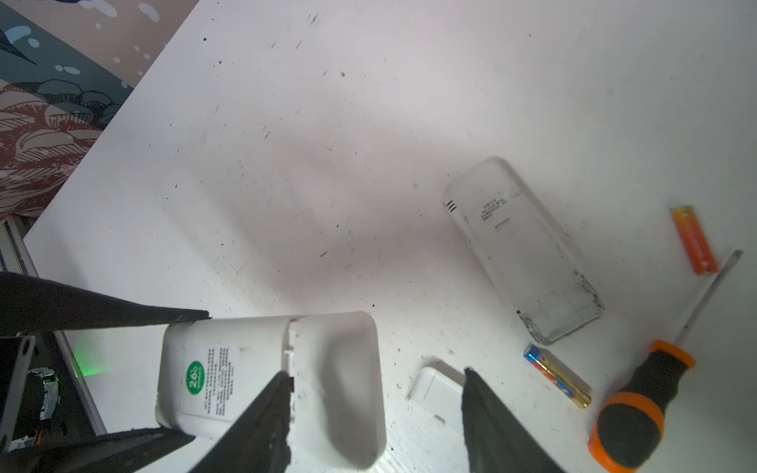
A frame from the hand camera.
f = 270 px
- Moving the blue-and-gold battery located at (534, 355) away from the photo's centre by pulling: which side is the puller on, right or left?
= right
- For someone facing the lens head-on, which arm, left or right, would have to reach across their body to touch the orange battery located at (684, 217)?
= right
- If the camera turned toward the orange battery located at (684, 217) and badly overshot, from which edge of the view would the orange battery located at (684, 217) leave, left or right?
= left
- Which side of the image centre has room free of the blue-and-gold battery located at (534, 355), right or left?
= left
